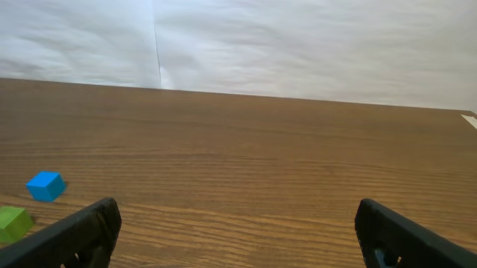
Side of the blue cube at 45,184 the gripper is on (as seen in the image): right
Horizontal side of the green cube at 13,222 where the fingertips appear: right
